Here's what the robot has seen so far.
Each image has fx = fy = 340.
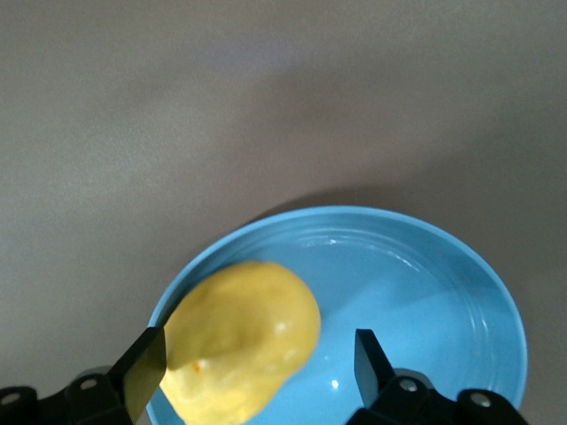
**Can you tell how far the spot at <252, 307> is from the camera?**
The camera is 14.4 centimeters from the spot at <252, 307>.

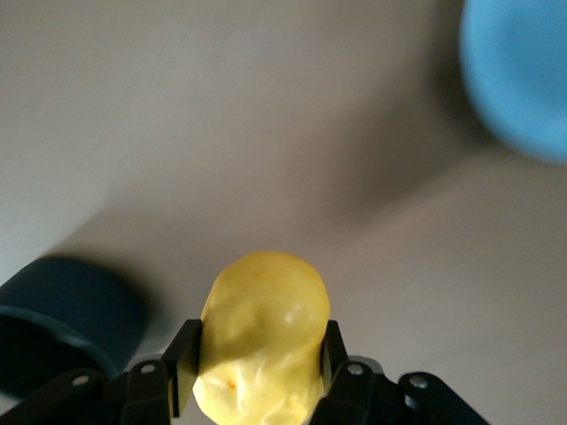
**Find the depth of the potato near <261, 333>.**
Close to 13.1 centimeters.

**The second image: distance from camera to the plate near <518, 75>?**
It's 23.0 centimeters away.

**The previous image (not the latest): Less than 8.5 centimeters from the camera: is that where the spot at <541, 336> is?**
Nope

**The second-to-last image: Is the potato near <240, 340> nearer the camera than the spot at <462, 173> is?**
Yep

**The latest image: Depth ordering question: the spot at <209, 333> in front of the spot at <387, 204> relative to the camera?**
Yep

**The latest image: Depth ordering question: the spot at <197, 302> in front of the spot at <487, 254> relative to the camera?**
Nope

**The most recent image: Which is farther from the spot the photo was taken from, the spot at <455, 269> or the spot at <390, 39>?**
The spot at <455, 269> is the more distant one.

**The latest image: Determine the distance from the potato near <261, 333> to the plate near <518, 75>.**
The distance is about 23.9 centimeters.

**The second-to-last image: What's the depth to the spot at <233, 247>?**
Looks like 16.9 centimeters.

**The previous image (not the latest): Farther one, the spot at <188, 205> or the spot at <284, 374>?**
The spot at <188, 205>, by depth.

